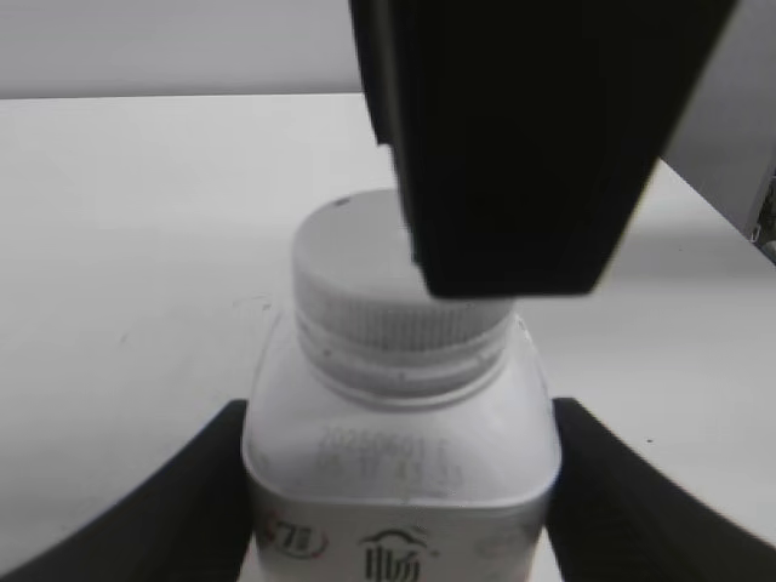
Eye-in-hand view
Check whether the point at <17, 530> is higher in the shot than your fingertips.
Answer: No.
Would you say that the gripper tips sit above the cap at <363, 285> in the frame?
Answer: No.
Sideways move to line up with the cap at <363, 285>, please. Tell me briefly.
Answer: Best guess: 0.6 cm left.
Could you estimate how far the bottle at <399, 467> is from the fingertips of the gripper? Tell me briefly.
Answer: My estimate: 2.5 cm.
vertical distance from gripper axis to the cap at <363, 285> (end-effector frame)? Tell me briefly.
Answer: Moving 4.1 cm up aligns it.
